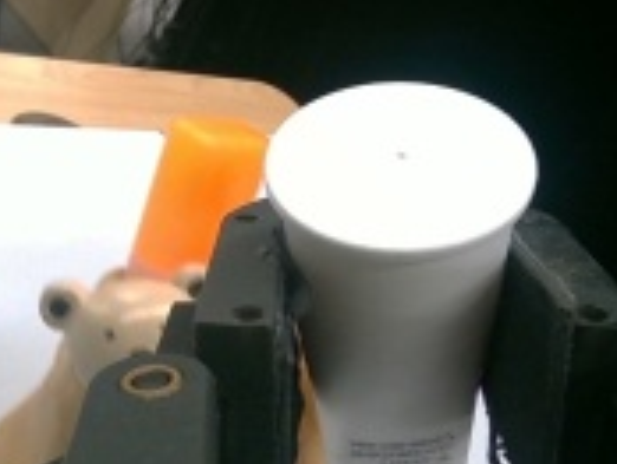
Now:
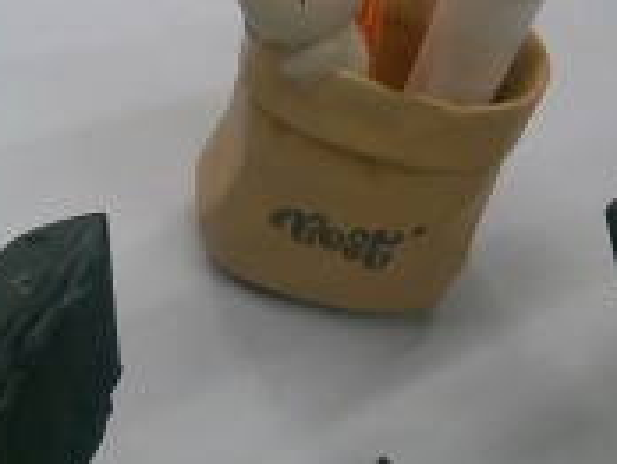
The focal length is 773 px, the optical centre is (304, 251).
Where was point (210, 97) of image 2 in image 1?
[1, 336]
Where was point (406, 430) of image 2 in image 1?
out of view
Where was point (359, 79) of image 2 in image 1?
hidden
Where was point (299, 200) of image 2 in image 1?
out of view
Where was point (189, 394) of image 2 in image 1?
out of view
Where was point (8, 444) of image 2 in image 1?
on the gripper
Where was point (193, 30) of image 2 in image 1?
out of view
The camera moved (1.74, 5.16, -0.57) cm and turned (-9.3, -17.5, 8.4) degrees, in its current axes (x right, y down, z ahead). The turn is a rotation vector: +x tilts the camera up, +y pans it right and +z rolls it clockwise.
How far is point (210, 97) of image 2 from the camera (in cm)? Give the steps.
In image 1: (1, 336)
Lens distortion: small
Without the rotation = (1, 336) rotated by (9.3, 17.5, -8.4) degrees = (258, 232)
Disparity in y = 232 - 97 = 135 px
Pixels from centre = 232 - 251 = -19 px
Depth = (focal length · move down - pixels from centre · move ahead) / disparity = (773 · 5.16 - (-19) · (-0.57)) / 135 = (3988.68 - 10.83) / 135 = 3977.85 / 135 = 29.5 cm
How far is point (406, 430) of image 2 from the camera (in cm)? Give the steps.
In image 1: out of view, so can't triangulate
Estimated depth ≈ 20.3 cm
